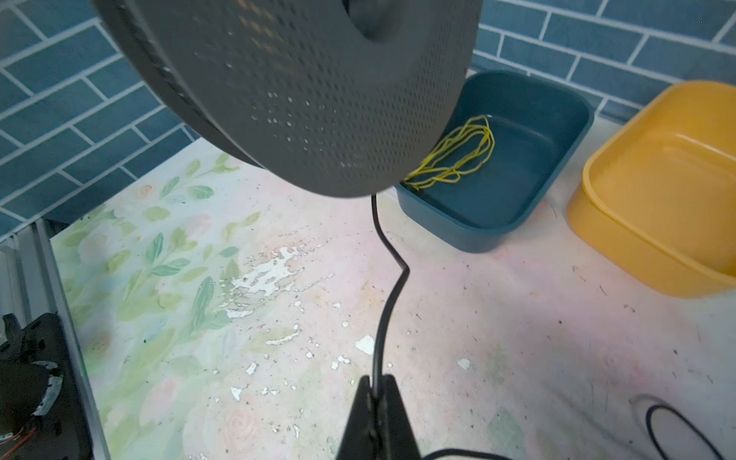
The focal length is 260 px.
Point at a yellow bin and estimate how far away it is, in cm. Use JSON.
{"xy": [653, 203], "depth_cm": 30.8}
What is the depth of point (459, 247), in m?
0.303
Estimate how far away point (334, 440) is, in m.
0.241
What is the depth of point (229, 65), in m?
0.085
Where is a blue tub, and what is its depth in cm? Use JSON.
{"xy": [540, 115], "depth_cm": 36.0}
